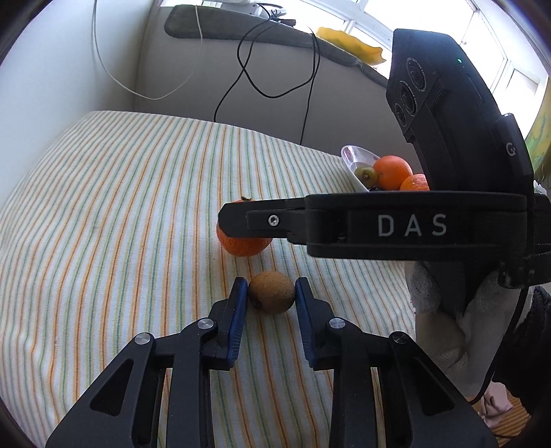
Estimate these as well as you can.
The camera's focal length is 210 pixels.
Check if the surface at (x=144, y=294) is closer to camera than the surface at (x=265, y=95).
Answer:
yes
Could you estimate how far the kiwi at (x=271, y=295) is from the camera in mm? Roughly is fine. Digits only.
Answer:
114
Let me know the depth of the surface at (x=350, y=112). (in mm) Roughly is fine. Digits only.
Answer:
454
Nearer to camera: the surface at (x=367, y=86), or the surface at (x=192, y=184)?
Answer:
surface at (x=192, y=184)
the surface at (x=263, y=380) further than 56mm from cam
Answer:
yes
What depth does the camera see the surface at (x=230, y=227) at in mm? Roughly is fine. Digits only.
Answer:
106
